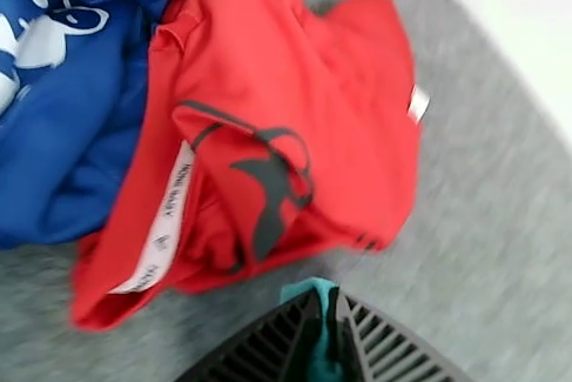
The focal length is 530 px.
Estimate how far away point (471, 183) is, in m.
0.310
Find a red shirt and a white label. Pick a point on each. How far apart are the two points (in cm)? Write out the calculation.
Red shirt: at (275, 159), depth ≈ 19.8 cm
White label: at (160, 247), depth ≈ 19.6 cm
Offset in the image plane ≈ 5.3 cm
Depth offset = 19.8 − 19.6 = 0.2 cm
Distance = √(offset in the image plane² + depth offset²) = √(5.3² + 0.2²) = 5.3 cm
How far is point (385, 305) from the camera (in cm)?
25.4
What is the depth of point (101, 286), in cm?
19.1
